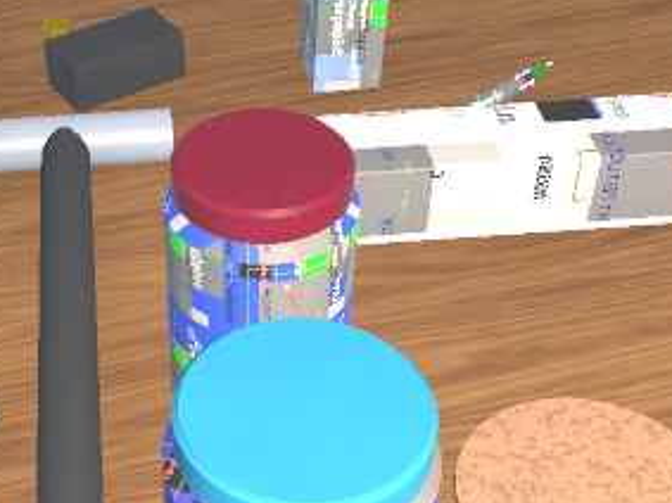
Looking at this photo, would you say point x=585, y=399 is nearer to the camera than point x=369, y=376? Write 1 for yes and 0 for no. 0
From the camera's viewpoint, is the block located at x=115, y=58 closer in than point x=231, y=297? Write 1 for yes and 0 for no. 0
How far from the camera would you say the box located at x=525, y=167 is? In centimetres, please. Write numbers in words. Fifty-seven centimetres.
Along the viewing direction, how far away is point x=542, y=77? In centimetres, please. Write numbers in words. Seventy-one centimetres.
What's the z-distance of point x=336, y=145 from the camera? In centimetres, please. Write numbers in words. Forty-four centimetres.
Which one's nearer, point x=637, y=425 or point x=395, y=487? Point x=395, y=487.
